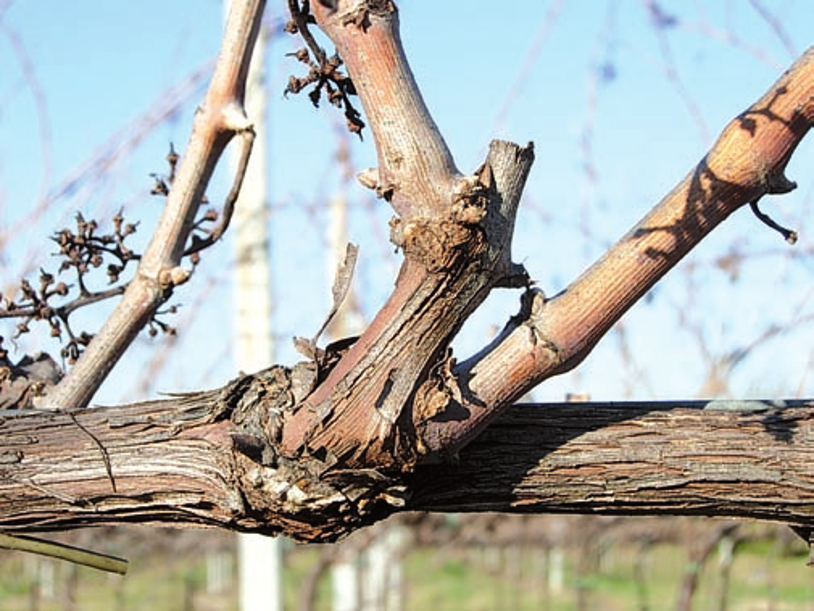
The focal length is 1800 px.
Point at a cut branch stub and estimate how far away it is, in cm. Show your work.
Location: (418, 326)
Edge pixels: (337, 458), (524, 149)
Apparent size = √((524 − 337)² + (458 − 149)²) = 361 px
Actual size ≈ 8.9 cm
Depth = focal length × actual size / apparent size = 1800 × 8.9 / 361 = 44.4 cm
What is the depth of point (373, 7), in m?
0.448
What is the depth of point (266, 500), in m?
0.449
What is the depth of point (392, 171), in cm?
44.1
